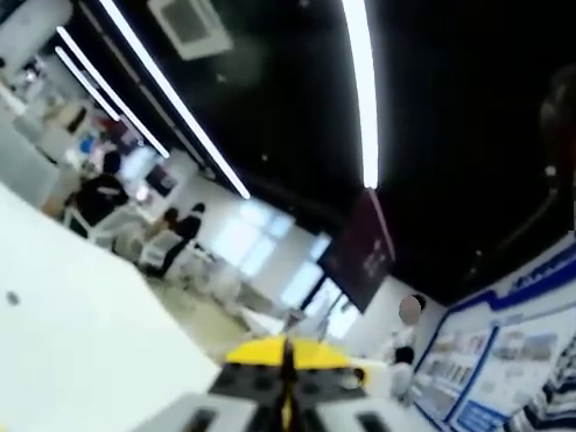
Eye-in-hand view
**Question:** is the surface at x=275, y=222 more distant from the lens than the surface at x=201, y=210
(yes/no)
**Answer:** Yes.

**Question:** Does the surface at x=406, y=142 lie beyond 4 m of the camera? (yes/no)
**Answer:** No.

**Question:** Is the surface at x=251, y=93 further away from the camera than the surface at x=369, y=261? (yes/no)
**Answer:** Yes.

